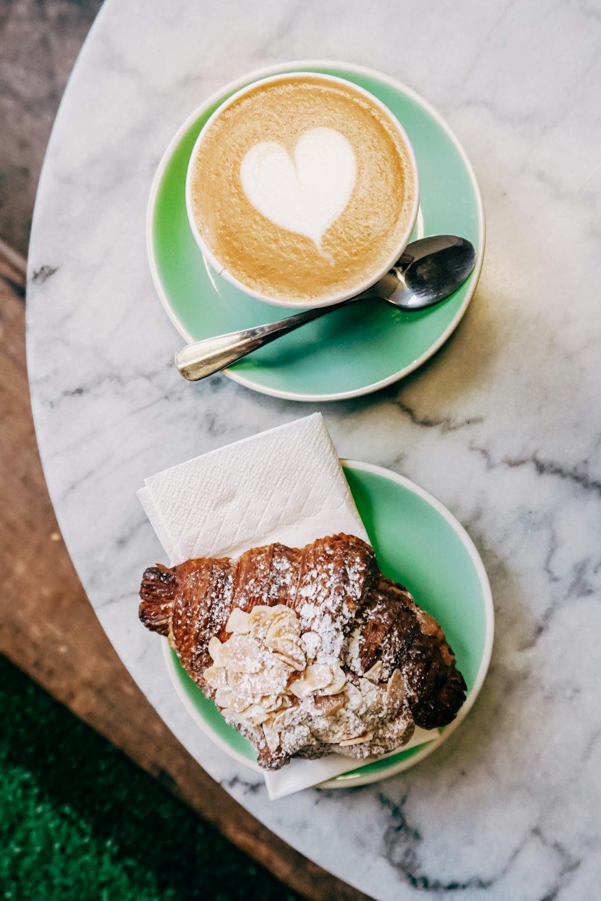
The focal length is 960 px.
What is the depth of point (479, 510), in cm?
45.4
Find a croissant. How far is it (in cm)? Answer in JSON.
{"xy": [307, 648], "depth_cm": 39.2}
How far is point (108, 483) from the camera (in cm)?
46.2
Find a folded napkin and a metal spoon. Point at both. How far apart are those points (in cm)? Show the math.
Folded napkin: pixel (257, 516), depth ≈ 41.9 cm
Metal spoon: pixel (395, 288), depth ≈ 43.1 cm
Difference across the image ≈ 11.8 cm
Depth difference = 43.1 - 41.9 = 1.2 cm
Straight-line distance = √(difference across the image² + depth difference²) = √(11.8² + 1.2²) = 11.9 cm
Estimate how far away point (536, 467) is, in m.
0.454
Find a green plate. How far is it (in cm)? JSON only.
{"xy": [339, 333], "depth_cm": 43.8}
